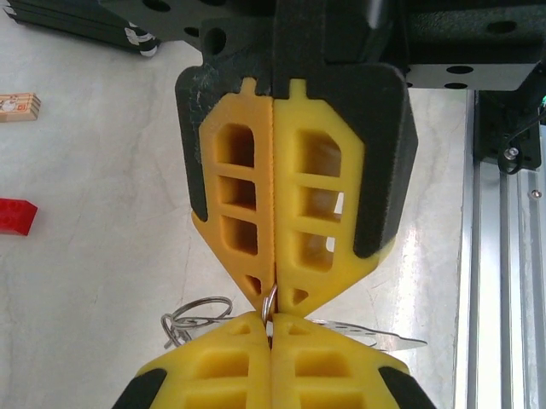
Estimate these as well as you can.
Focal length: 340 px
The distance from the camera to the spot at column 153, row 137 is 15.1 inches.
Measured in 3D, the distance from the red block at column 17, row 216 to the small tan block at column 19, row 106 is 5.6 inches.
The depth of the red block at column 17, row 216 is 12.8 inches.
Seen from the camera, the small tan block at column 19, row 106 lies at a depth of 15.0 inches.
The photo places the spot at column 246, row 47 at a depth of 2.9 inches.
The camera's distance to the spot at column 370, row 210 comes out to 2.7 inches.
